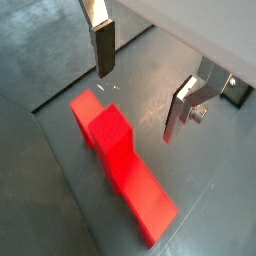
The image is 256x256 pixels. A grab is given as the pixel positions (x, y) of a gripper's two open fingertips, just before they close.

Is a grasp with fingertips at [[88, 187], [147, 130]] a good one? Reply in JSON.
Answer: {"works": true}

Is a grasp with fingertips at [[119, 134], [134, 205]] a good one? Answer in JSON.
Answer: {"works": false, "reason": "finger_hits_object"}

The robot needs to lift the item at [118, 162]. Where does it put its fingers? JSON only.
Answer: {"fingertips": [[101, 191], [148, 144]]}

